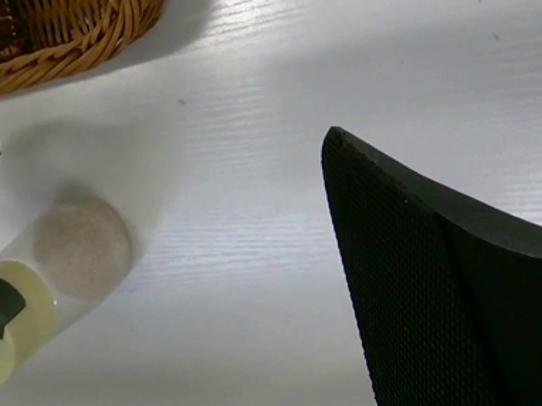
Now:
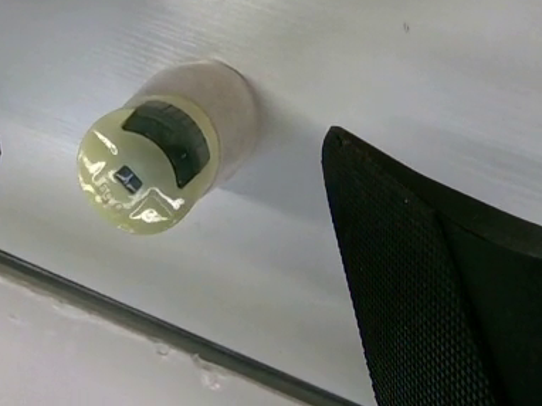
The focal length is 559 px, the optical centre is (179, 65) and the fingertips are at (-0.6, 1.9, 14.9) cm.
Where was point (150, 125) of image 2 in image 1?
out of view
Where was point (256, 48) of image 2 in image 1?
[83, 176]
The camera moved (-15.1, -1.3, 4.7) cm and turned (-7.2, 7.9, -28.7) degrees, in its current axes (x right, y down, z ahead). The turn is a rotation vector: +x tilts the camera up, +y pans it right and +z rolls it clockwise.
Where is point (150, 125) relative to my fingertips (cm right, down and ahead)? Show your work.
Same point in image 1: out of view, so can't triangulate
Depth ≈ 19.6 cm
Right of the camera = (x − centre x) × depth / focal length = (150 − 179) × 19.6 / 559 = -1.0 cm
Down from the camera = (y − centre y) × depth / focal length = (125 − 65) × 19.6 / 559 = 2.1 cm
Offset = (right, down, depth) − fingertips = (-1.0, 2.1, 19.6) − (-0.6, 1.9, 14.9) = (-0.4, 0.2, 4.7) cm
Between the fingers? no
